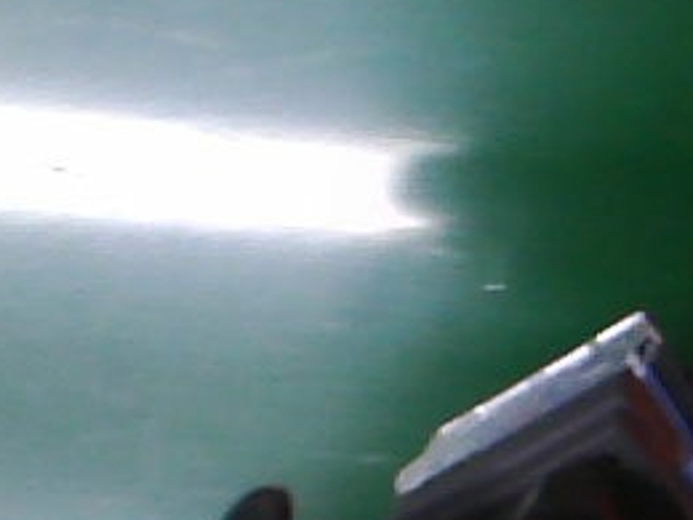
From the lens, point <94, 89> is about 24.5cm away.
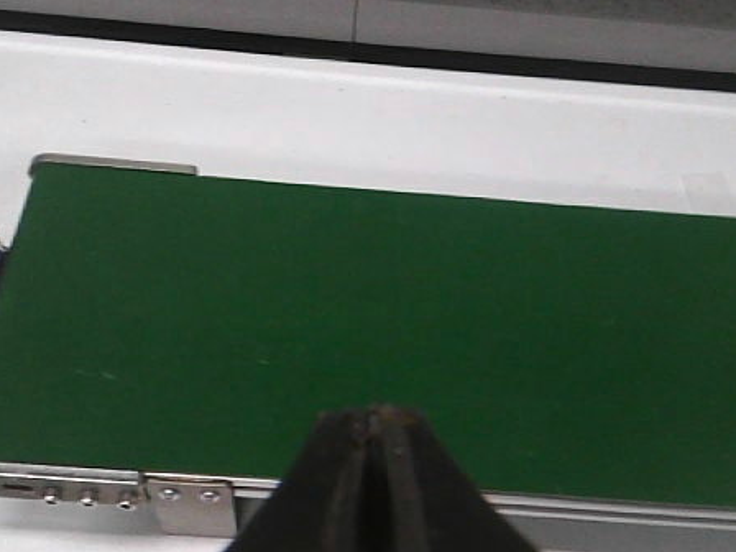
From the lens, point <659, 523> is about 33.0cm away.
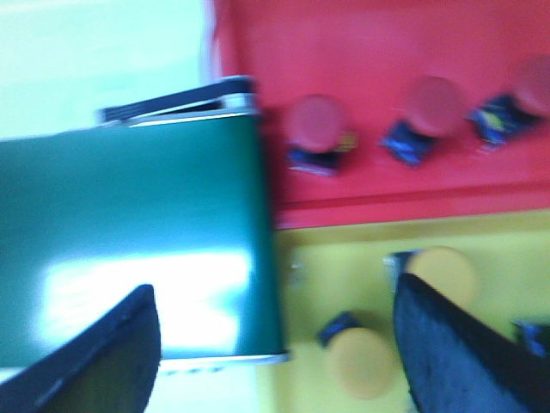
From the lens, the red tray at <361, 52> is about 35.1cm away.
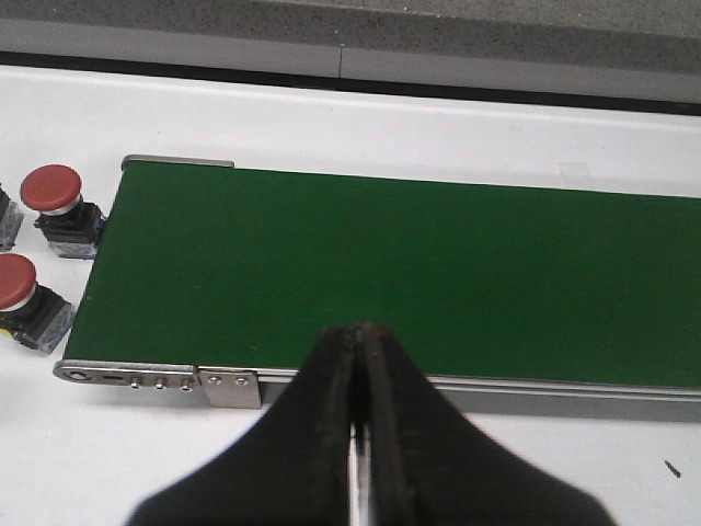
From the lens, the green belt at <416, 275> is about 35.6cm away.
